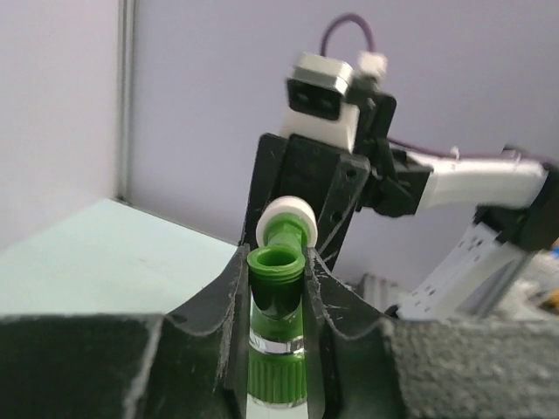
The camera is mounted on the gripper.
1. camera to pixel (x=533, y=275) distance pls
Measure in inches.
approximately 40.3 in
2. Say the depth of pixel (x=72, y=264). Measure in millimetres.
approximately 693 mm
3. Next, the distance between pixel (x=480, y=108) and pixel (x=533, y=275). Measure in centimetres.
approximately 63.4 cm
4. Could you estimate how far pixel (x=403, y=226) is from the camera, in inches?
approximately 32.9 in
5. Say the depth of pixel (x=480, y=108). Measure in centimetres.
approximately 68.7 cm
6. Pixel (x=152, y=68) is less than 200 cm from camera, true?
yes
